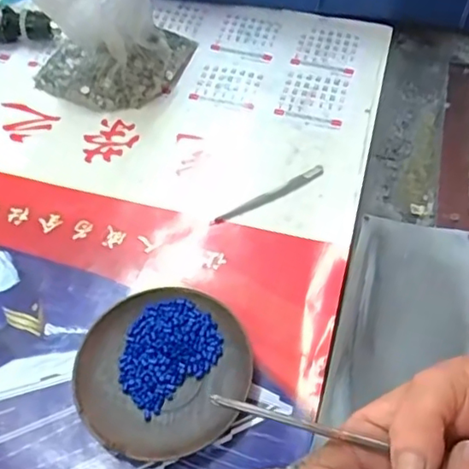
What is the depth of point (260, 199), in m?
0.472
